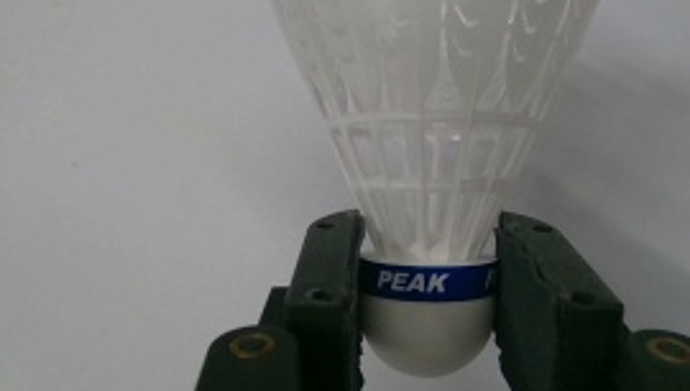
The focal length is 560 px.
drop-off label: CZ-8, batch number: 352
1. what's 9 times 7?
63
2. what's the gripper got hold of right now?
it's holding a white shuttlecock by its base.
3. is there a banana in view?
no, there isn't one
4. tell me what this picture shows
a white plastic shuttlecock with a blue band sits between two dark gripper jaws against a plain pale background.
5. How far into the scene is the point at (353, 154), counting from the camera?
3.0 inches.
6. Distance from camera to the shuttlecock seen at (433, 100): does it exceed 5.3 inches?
No.
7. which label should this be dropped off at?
it should be dropped off at CZ-8.
